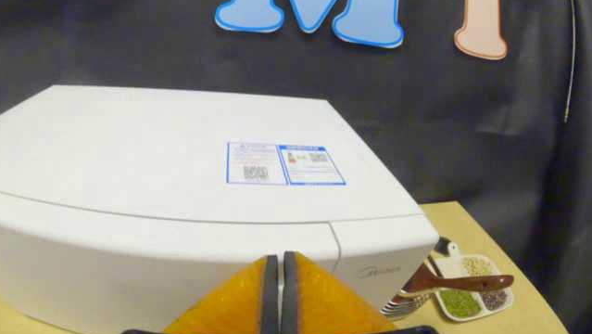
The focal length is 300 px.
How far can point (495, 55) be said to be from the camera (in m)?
0.530

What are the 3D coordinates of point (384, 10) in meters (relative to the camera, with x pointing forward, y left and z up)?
(0.468, -0.175, 0.326)

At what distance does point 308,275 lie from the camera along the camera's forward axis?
128 millimetres

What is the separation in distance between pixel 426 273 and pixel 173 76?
519 mm

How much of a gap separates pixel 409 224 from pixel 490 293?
0.408m

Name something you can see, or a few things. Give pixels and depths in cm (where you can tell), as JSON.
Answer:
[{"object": "microwave oven", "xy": [127, 178], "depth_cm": 17.7}, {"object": "white divided dish", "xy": [471, 295]}, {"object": "small wire basket", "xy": [400, 301]}, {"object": "small printed sticker", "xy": [291, 160], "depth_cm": 23.6}]

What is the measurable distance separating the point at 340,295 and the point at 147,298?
13.1 cm

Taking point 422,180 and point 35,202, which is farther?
point 422,180

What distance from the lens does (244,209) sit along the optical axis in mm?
176

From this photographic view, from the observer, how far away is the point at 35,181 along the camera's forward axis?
0.146 meters

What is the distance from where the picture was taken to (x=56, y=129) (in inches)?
8.21

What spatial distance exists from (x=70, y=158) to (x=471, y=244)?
67.0 centimetres

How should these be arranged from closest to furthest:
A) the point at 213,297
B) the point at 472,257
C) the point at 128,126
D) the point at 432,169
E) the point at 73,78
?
the point at 213,297
the point at 128,126
the point at 73,78
the point at 472,257
the point at 432,169

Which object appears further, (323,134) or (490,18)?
(490,18)

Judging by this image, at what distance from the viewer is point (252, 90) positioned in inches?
19.97

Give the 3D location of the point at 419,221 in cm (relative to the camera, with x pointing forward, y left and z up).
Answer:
(18.9, -8.5, -4.4)

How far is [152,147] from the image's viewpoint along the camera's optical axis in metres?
0.217

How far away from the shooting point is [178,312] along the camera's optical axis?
17.4 centimetres
